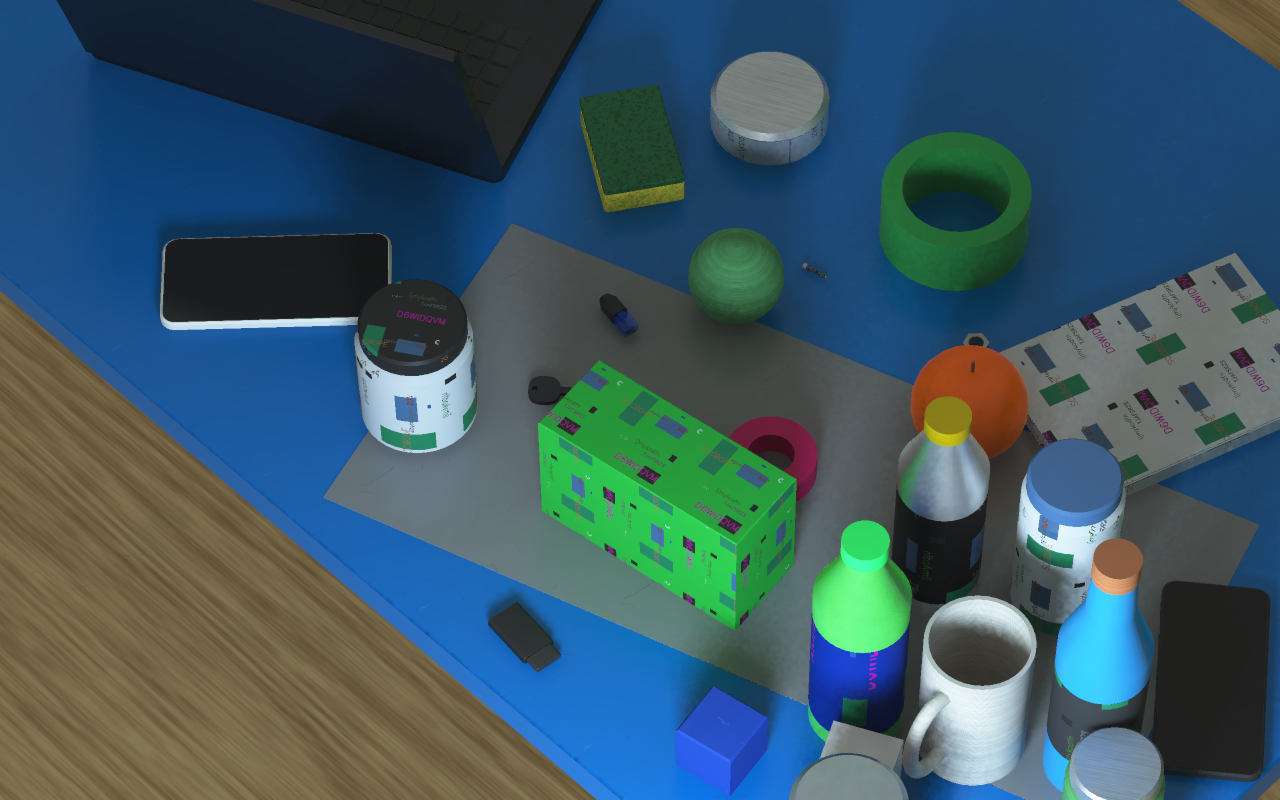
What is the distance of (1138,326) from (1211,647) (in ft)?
0.864

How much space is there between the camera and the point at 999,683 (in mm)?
2669

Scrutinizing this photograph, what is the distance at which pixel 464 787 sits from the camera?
3.859 metres

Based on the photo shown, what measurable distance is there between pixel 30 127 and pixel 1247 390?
0.893 m

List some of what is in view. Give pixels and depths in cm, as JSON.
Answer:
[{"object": "key", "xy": [546, 390], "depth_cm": 294.5}, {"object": "mug", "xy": [972, 692], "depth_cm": 266.9}]

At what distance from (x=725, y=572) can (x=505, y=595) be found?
0.527ft

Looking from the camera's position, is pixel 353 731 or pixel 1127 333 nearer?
pixel 1127 333

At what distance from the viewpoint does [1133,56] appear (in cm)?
312.7

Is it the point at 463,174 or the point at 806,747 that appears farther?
the point at 463,174

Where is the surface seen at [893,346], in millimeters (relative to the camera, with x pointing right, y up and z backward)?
(176, 37, -2970)

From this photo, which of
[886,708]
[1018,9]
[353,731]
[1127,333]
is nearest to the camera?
[886,708]

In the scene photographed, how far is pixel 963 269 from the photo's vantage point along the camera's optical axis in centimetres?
298.0

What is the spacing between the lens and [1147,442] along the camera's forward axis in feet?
9.519

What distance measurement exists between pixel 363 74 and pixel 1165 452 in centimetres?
60.7

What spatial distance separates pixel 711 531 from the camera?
275.7cm

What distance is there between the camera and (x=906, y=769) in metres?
2.705

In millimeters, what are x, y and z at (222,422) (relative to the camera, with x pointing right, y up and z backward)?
(-286, -15, -2936)

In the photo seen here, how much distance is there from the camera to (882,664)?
8.844 feet
